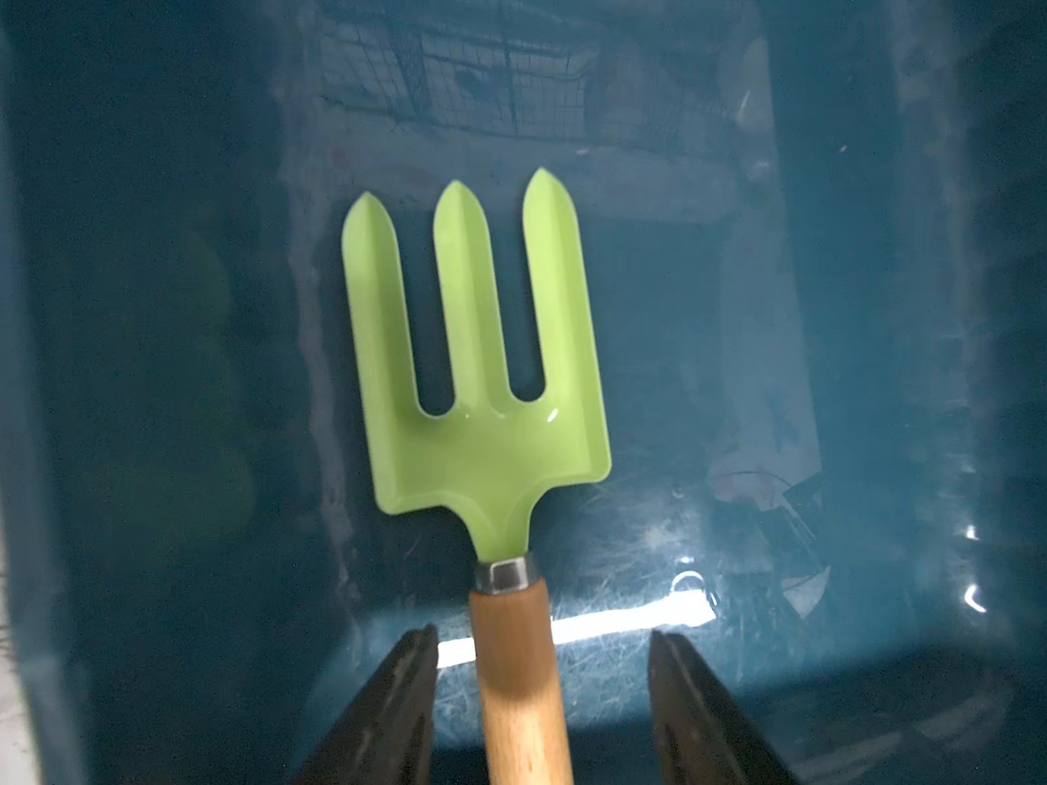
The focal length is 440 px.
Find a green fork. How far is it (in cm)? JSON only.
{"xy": [478, 462], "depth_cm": 12.8}
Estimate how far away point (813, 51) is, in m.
0.149
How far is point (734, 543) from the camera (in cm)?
14.5
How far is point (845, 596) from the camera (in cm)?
15.1
